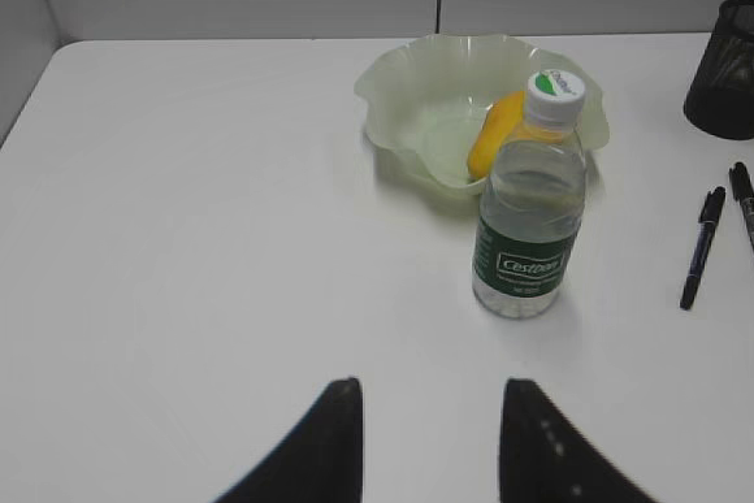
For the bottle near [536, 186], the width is 6 centimeters.
